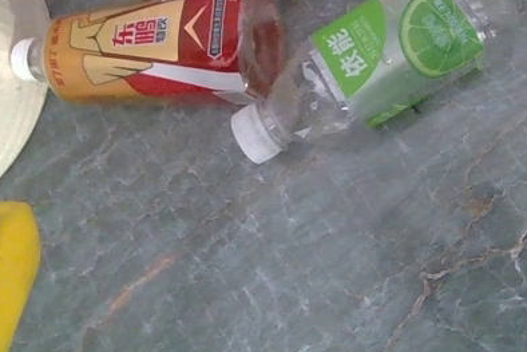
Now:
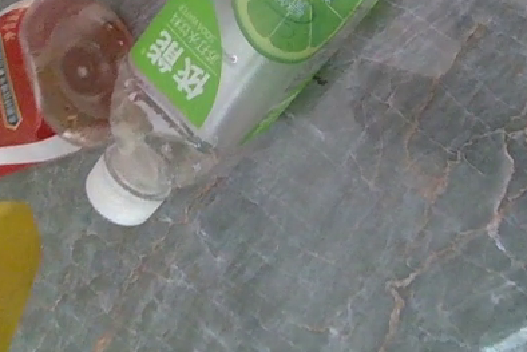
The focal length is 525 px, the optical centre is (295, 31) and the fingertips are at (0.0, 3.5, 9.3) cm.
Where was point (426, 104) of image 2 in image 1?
[490, 148]
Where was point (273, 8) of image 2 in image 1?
[426, 36]
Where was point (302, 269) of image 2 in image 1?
[357, 245]
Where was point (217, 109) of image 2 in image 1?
[363, 89]
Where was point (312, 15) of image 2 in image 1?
[449, 49]
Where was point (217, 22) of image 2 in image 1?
[385, 33]
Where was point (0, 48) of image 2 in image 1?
[223, 4]
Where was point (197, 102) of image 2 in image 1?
[351, 80]
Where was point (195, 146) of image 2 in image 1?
[340, 109]
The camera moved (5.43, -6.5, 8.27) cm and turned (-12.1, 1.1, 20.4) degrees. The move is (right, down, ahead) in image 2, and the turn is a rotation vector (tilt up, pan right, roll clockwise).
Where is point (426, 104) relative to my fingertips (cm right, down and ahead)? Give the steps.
Match in image 1: (490, 148)
Lens distortion: small
With the camera's turn undone = (490, 148) rotated by (12.1, -1.1, -20.4) degrees = (485, -35)
Parallax in y = -35 - 104 = -139 px
Pixels from centre = -35 - 31 = -66 px
Depth = (focal length · move down - pixels from centre · move ahead) / parallax = (525 · (-6.5) - (-66) · 8.27) / (-139) = (-3412.5 - (-545.82)) / (-139) = -2866.68 / (-139) = 20.6 cm
Right of the camera = (x - centre x) · depth / focal length = (426 - 295) · 20.6 / 525 = 5.1 cm
Down from the camera = (y - centre y) · depth / focal length = (104 - 31) · 20.6 / 525 = 2.9 cm
Offset = (right, down, depth) - fingertips = (5.1, 2.9, 20.6) - (0.0, 3.5, 9.3) = (5.1, -0.6, 11.3) cm
Between the fingers? no
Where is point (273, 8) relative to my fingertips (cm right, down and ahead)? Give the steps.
Match in image 1: (426, 36)
Lens distortion: small
With the camera's turn undone = (426, 36) rotated by (12.1, -1.1, -20.4) degrees = (393, -120)
Parallax in y = -120 - 8 = -128 px
Pixels from centre = -120 - 31 = -151 px
Depth = (focal length · move down - pixels from centre · move ahead) / parallax = (525 · (-6.5) - (-151) · 8.27) / (-128) = (-3412.5 - (-1248.77)) / (-128) = -2163.73 / (-128) = 16.9 cm
Right of the camera = (x - centre x) · depth / focal length = (273 - 295) · 16.9 / 525 = -0.7 cm
Down from the camera = (y - centre y) · depth / focal length = (8 - 31) · 16.9 / 525 = -0.7 cm
Offset = (right, down, depth) - fingertips = (-0.7, -0.7, 16.9) - (0.0, 3.5, 9.3) = (-0.7, -4.2, 7.6) cm
Between the fingers? no
